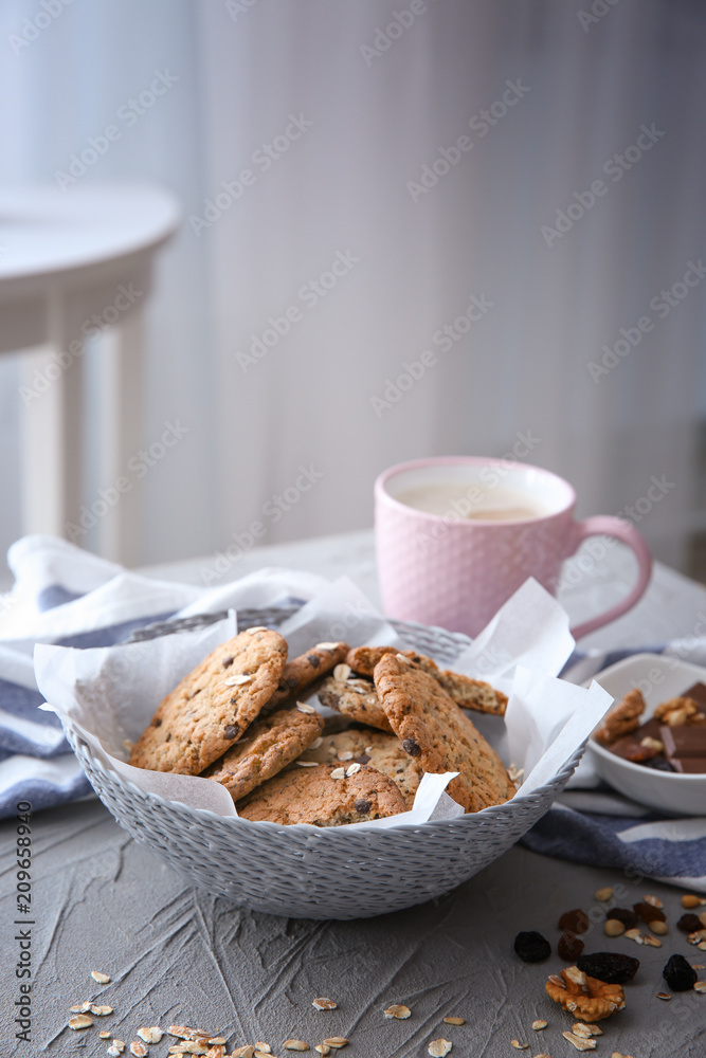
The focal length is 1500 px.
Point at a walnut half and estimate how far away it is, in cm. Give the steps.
Pixel: (584, 995)
Opposite edges: (546, 983), (623, 1006)
Span in the image = √((623 - 546)² + (1006 - 983)²) = 80 px
True span ≈ 2.9 cm
Depth = focal length × true span / span in the image = 1500 × 2.9 / 80 = 54.4 cm
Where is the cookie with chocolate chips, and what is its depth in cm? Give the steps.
Pixel: (323, 796)
Opposite edges: (236, 804), (399, 794)
Span in the image = √((399 - 236)² + (804 - 794)²) = 163 px
True span ≈ 5.9 cm
Depth = focal length × true span / span in the image = 1500 × 5.9 / 163 = 54.3 cm
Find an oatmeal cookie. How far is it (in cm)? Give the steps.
Pixel: (213, 705)
Opposite edges: (149, 768), (281, 637)
Span in the image = √((281 - 149)² + (768 - 637)²) = 186 px
True span ≈ 7.1 cm
Depth = focal length × true span / span in the image = 1500 × 7.1 / 186 = 57.3 cm
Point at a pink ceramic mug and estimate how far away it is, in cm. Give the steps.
Pixel: (483, 549)
Opposite edges: (377, 539), (646, 545)
Span in the image = √((646 - 377)² + (545 - 539)²) = 269 px
True span ≈ 13.2 cm
Depth = focal length × true span / span in the image = 1500 × 13.2 / 269 = 73.6 cm
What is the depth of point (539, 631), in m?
0.65
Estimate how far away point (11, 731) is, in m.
0.67
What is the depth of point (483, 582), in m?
0.72
